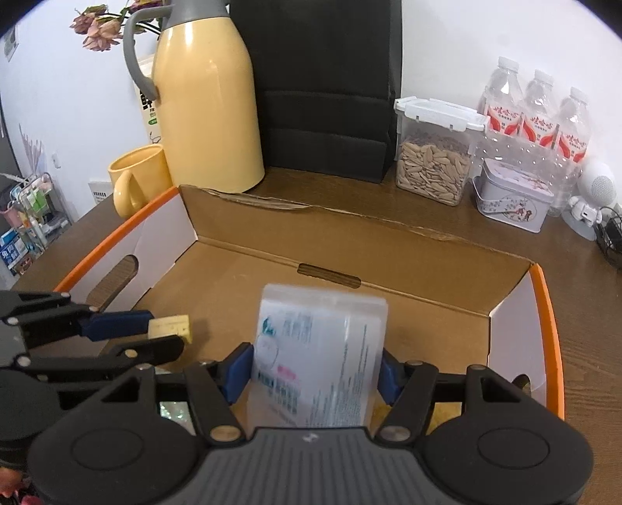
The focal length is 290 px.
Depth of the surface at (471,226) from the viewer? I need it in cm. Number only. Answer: 32.2
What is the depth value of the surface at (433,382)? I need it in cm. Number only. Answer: 8.0
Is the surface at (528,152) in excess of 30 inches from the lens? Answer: nope
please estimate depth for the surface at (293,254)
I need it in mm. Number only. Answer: 262
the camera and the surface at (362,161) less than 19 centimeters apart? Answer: nope
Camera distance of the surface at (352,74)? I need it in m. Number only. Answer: 0.303
